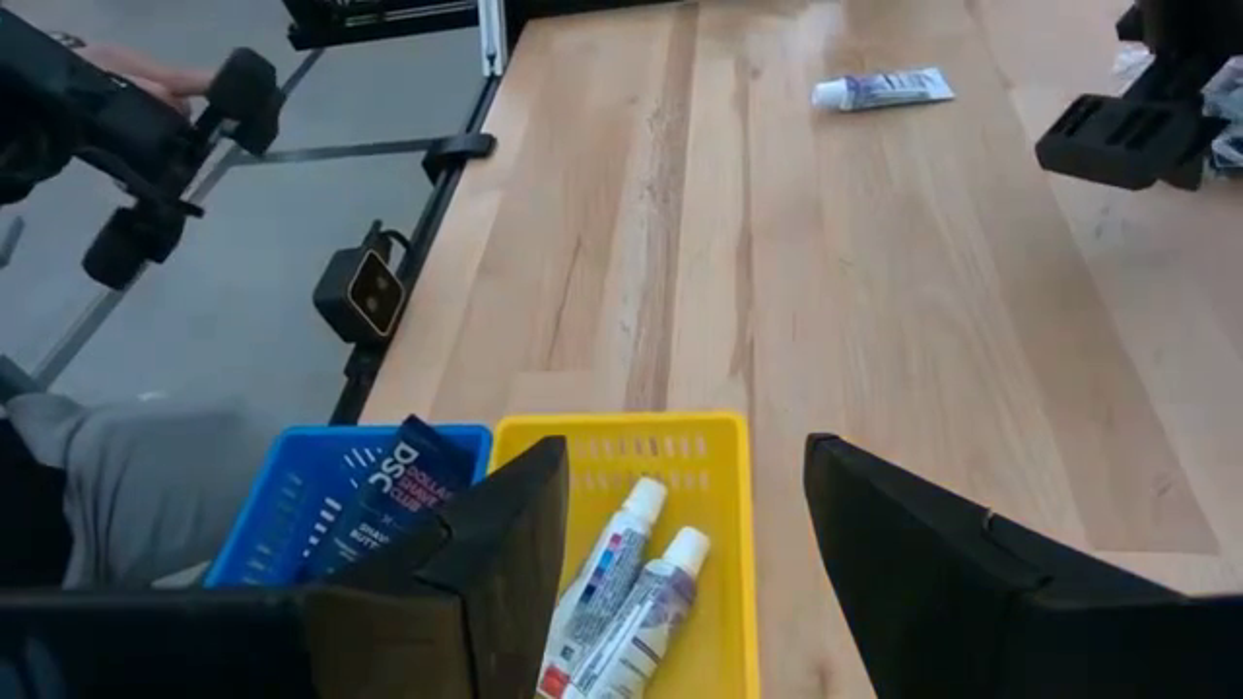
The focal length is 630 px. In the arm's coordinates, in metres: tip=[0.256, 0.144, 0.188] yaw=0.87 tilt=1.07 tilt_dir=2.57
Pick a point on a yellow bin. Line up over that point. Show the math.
Yellow bin: pixel (723, 457)
Going straight down, the gripper lands at: (745, 660)
Offset right in the picture ≈ -0.002 m
Offset up in the picture ≈ 0.089 m
Picture right, in the arm's axes = (cos(yaw), sin(yaw)) = (cos(0.87), sin(0.87)) = (0.645, 0.764)
Picture up, in the arm's axes = (-sin(yaw), cos(yaw)) = (-0.764, 0.645)
Move = offset right × picture right + offset up × picture up = -0.002 × (0.645, 0.764) + 0.089 × (-0.764, 0.645) = (-0.069, 0.056) m
Target = tip + move = (0.256, 0.144) + (-0.069, 0.056) = (0.187, 0.200) m
Length of the move = √((-0.069)² + 0.056²) = 0.089 m
Lined up before moving (within 0.02 m)? 0.089 ≥ 0.02, so no
